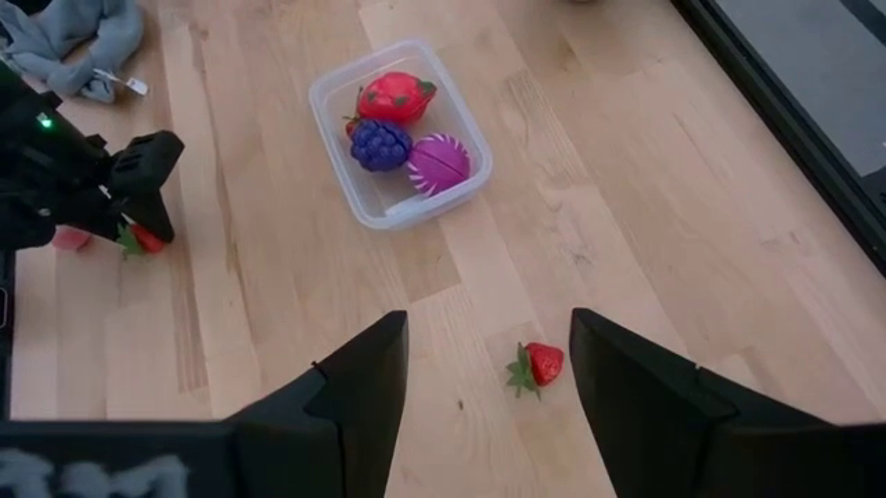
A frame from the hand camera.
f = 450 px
If the items were numbered upward starting from the bottom of the picture, which of the magenta ball or the strawberry at x=536, y=367 gets the smaller number?
the strawberry

Measuring in pixels up from the bottom edge of the photo, is the magenta ball at a greater height than the strawberry at x=536, y=367?
yes

